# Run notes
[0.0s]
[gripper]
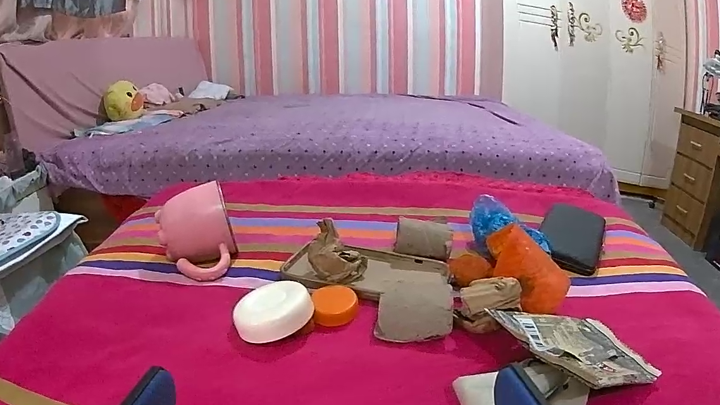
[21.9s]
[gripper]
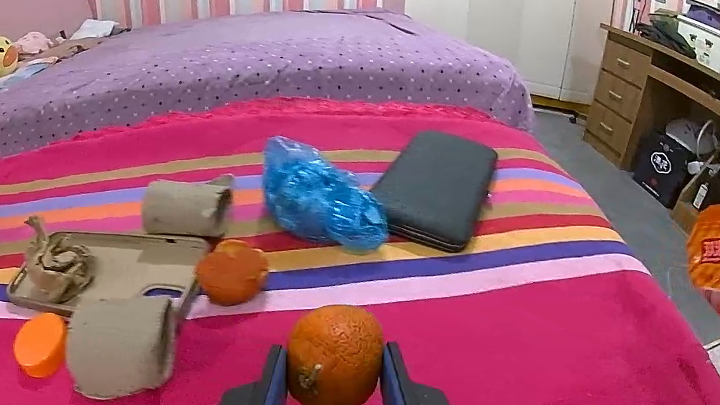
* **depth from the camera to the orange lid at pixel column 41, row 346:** 0.17 m
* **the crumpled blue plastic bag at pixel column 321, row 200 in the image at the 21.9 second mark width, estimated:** 0.05 m
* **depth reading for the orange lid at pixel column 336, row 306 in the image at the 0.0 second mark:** 0.30 m
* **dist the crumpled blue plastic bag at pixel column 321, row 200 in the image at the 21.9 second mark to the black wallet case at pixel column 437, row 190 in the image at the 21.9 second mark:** 0.10 m
